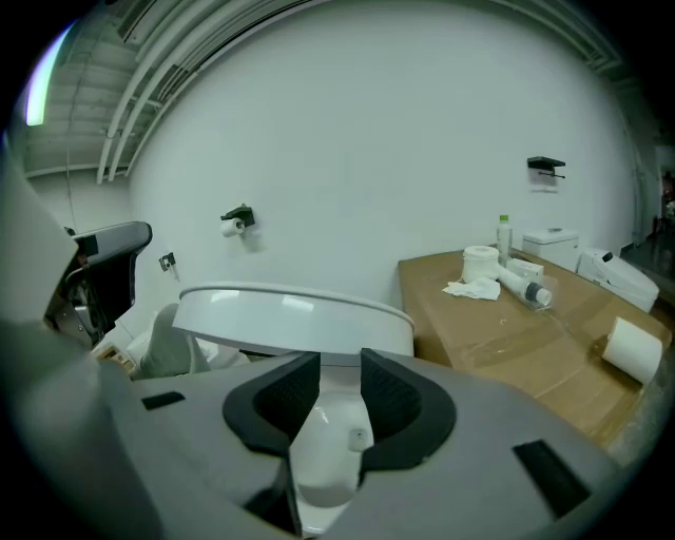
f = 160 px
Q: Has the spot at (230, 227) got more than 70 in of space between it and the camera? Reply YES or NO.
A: NO
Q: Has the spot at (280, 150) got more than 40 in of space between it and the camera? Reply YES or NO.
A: NO
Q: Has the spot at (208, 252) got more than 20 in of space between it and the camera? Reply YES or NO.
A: YES
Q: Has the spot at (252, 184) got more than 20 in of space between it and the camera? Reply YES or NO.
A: YES
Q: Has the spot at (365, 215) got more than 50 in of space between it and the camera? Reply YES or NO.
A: NO
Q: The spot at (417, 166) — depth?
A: 582 mm
